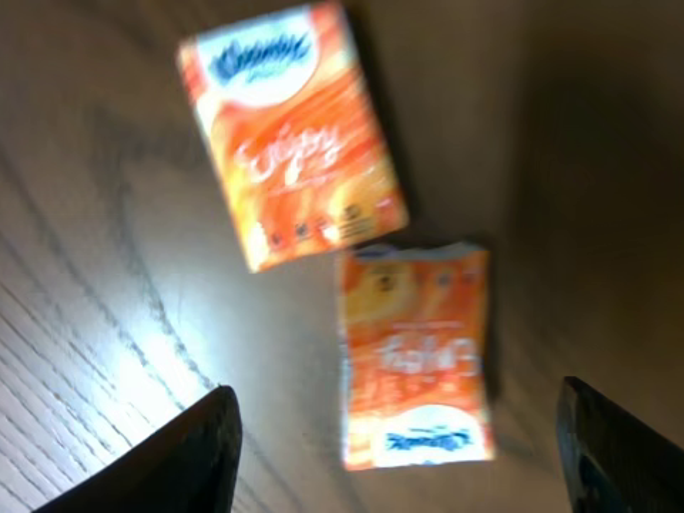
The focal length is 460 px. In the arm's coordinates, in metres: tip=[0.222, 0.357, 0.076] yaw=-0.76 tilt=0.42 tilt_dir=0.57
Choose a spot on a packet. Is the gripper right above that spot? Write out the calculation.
Packet: pixel (271, 70)
Going straight down, the gripper lands at: (371, 363)
Offset right in the image ~ -0.031 m
Offset up in the image ~ 0.091 m
Image right, in the arm's axes = (cos(yaw), sin(yaw)) = (cos(-0.76), sin(-0.76)) = (0.725, -0.689)
Image up, in the arm's axes = (-sin(yaw), cos(yaw)) = (0.689, 0.725)
Move = offset right * image right + offset up * image up = -0.031 * (0.725, -0.689) + 0.091 * (0.689, 0.725) = (0.040, 0.087) m
New position = tip + move = (0.222, 0.357) + (0.040, 0.087) = (0.262, 0.444) m
Distance to move = sqrt(0.040**2 + 0.087**2) = 0.096 m
Lined up (within 0.02 m)? 0.096 >= 0.02, so no
